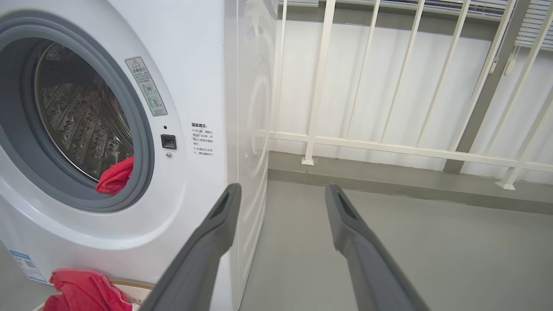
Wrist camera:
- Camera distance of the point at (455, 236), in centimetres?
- 88 centimetres
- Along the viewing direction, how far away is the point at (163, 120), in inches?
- 12 inches
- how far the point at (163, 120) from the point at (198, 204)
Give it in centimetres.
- 14 centimetres
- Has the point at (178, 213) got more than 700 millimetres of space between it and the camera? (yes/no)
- No
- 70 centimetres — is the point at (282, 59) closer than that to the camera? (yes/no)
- No
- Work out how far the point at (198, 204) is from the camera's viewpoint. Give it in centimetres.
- 35 centimetres
